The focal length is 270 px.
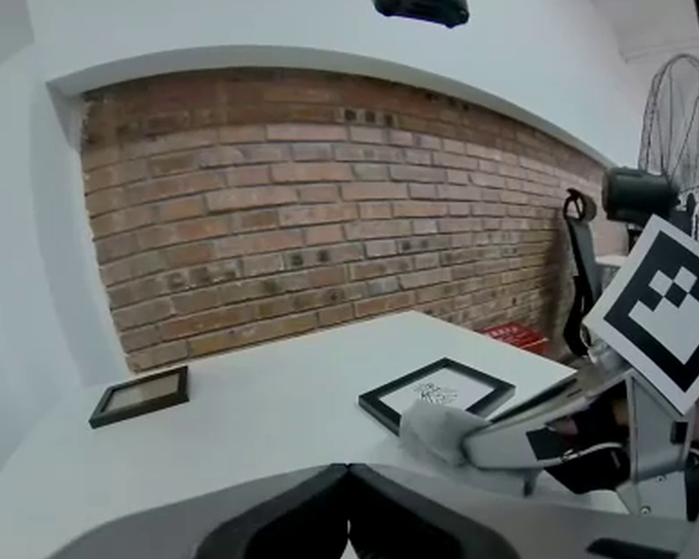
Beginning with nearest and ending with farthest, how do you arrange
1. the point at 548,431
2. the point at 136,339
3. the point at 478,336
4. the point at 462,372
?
the point at 548,431
the point at 462,372
the point at 478,336
the point at 136,339

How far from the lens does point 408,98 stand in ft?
2.836

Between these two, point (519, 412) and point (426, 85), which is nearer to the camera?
point (519, 412)

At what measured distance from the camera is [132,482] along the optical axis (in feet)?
0.565

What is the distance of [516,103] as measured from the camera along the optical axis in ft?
2.962

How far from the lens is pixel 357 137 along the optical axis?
80.1cm

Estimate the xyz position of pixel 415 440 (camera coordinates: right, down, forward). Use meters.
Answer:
(0.053, 0.125, 0.185)

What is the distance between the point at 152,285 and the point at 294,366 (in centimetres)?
46.4

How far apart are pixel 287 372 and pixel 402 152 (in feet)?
2.566

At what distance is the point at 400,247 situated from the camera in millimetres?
892

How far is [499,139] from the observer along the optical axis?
42.07 inches

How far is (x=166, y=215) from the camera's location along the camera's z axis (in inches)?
23.75

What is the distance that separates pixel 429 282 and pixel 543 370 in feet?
2.129

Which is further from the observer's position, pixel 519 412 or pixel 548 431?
pixel 519 412

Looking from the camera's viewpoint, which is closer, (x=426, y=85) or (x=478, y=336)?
(x=478, y=336)

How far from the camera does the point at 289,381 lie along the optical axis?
366 mm

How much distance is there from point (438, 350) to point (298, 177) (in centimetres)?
58.1

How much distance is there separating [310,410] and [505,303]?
1163 millimetres

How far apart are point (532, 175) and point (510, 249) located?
41.6cm

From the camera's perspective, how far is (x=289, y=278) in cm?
74.4

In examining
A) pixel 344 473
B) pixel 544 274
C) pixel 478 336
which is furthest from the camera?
pixel 544 274

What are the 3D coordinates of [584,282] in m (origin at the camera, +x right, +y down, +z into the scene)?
(1.123, -0.033, 1.083)

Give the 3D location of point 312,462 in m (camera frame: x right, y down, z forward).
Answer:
(-0.033, 0.163, 0.207)
